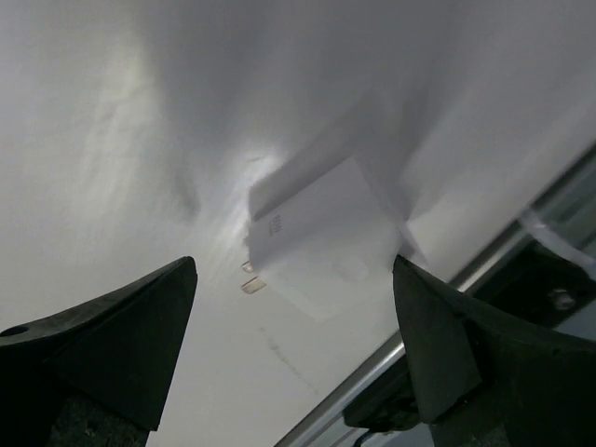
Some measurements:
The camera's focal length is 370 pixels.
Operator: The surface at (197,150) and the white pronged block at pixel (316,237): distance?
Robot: Approx. 56 millimetres.
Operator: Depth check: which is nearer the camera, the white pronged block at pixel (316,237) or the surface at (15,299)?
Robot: The white pronged block at pixel (316,237).
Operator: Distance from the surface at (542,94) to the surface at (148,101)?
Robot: Approx. 149 millimetres.
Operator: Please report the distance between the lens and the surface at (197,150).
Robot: Approx. 139 millimetres.
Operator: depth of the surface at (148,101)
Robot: Approx. 125 millimetres.
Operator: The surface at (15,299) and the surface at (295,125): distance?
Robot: Approx. 160 millimetres.
